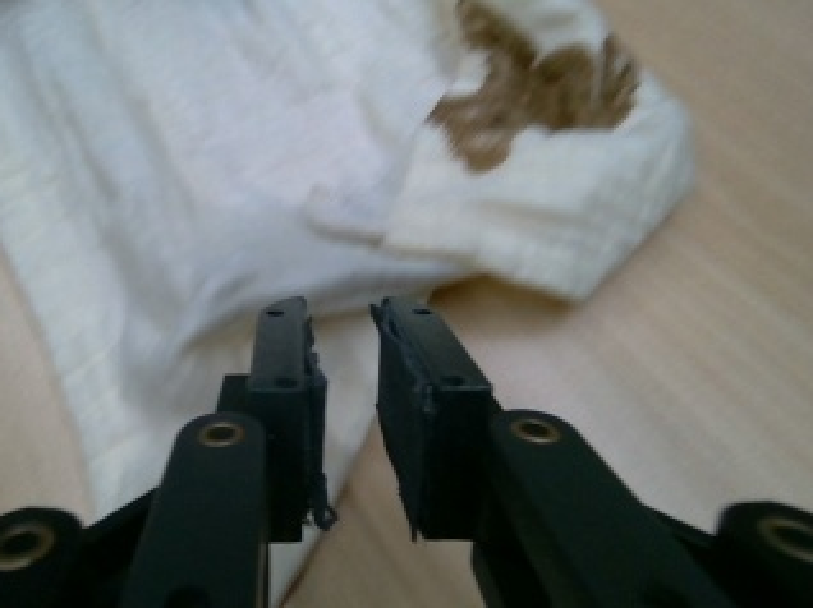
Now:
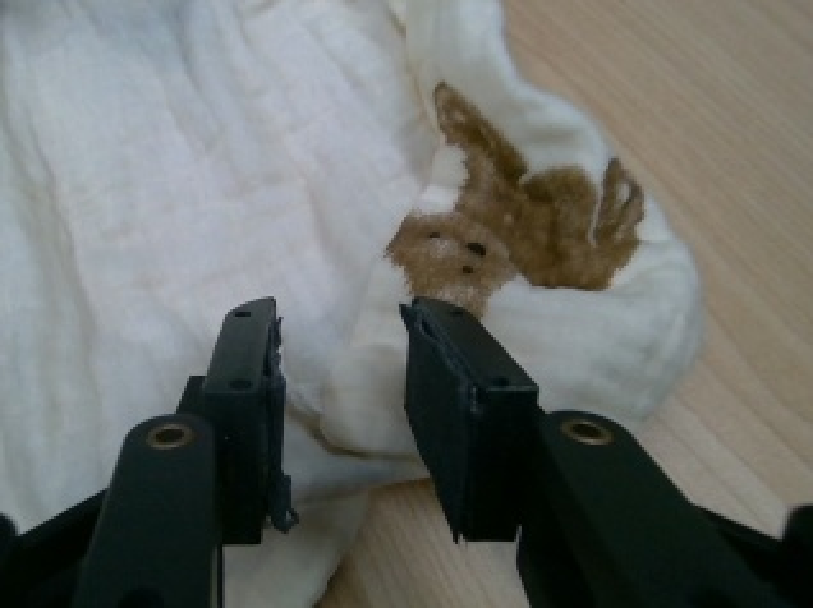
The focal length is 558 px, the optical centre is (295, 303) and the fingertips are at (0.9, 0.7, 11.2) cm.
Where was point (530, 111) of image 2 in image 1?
[537, 2]
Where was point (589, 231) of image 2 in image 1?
[592, 94]
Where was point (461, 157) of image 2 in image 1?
[483, 58]
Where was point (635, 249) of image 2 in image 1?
[631, 110]
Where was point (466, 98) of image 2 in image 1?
[485, 2]
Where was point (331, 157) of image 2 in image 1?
[372, 69]
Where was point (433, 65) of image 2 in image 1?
out of view
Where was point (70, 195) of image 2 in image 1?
[161, 112]
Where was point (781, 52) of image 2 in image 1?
out of view
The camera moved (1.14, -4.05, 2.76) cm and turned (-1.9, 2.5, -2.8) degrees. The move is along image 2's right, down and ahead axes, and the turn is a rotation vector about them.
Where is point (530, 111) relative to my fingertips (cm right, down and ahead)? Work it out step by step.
Same point in image 1: (537, 2)
Lens distortion: small
With the camera's turn undone = (537, 2) rotated by (1.9, -2.5, 2.8) degrees = (527, -5)
Shift in y = -5 - 111 = -116 px
Pixels from centre = -5 - 303 = -308 px
Depth = (focal length · move down - pixels from centre · move ahead) / shift = (558 · (-4.05) - (-308) · 2.76) / (-116) = (-2259.9 - (-850.08)) / (-116) = -1409.82 / (-116) = 12.2 cm
Right of the camera = (x - centre x) · depth / focal length = (530 - 295) · 12.2 / 558 = 5.1 cm
Down from the camera = (y - centre y) · depth / focal length = (111 - 303) · 12.2 / 558 = -4.2 cm
From the fingertips = (right, down, depth) - fingertips = (5.1, -4.2, 12.2) - (0.9, 0.7, 11.2) = (4.2, -4.9, 1.0) cm
Between the fingers? no
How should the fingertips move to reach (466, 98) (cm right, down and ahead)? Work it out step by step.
Same point in image 1: (485, 2)
Lens distortion: small
With the camera's turn undone = (485, 2) rotated by (1.9, -2.5, 2.8) degrees = (476, -9)
Shift in y = -9 - 98 = -107 px
Pixels from centre = -9 - 303 = -312 px
Depth = (focal length · move down - pixels from centre · move ahead) / shift = (558 · (-4.05) - (-312) · 2.76) / (-107) = (-2259.9 - (-861.12)) / (-107) = -1398.78 / (-107) = 13.1 cm
Right of the camera = (x - centre x) · depth / focal length = (466 - 295) · 13.1 / 558 = 4.0 cm
Down from the camera = (y - centre y) · depth / focal length = (98 - 303) · 13.1 / 558 = -4.8 cm
From the fingertips = (right, down, depth) - fingertips = (4.0, -4.8, 13.1) - (0.9, 0.7, 11.2) = (3.1, -5.5, 1.9) cm
Between the fingers? no
